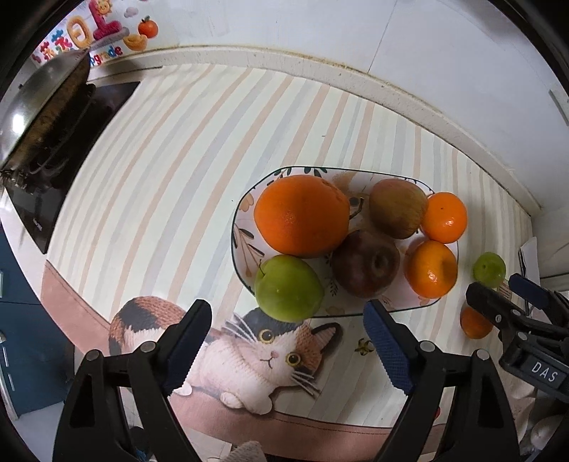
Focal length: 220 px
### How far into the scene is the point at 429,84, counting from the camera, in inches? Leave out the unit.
8.6

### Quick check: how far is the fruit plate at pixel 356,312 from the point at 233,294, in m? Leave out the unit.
0.128

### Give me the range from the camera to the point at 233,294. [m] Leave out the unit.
0.224

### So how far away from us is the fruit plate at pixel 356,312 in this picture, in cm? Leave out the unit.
19.9

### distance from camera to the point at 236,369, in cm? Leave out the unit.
20.5

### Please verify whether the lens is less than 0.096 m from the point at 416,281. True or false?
false

